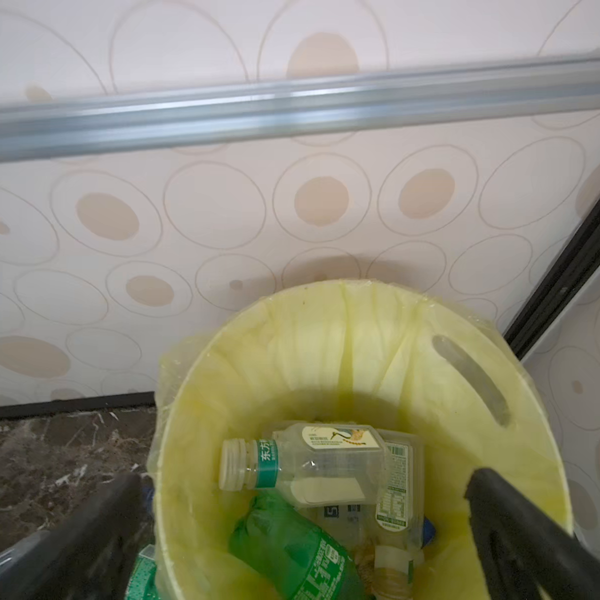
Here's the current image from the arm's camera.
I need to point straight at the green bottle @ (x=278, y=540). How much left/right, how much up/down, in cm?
left by 2.3 and down by 23.0
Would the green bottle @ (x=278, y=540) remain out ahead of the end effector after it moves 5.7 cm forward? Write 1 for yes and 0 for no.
1
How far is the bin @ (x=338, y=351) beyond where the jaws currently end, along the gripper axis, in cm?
24.8
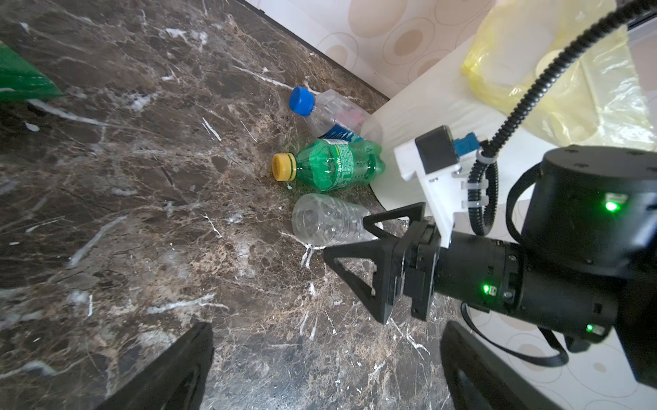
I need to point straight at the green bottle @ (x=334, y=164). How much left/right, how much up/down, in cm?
right by 1.3 and up by 0.3
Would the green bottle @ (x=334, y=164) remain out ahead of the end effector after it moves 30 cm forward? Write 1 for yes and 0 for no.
0
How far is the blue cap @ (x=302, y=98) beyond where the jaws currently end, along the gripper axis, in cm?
25.5
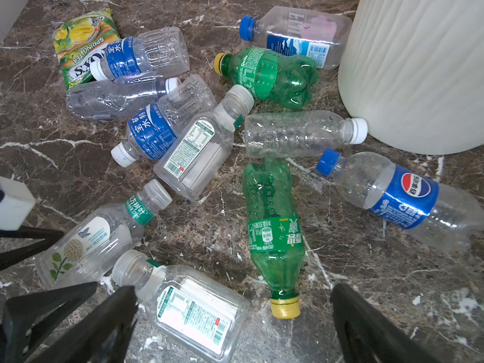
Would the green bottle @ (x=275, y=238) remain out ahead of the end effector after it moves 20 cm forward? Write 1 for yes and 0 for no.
0
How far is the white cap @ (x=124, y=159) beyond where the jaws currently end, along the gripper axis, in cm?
21.0
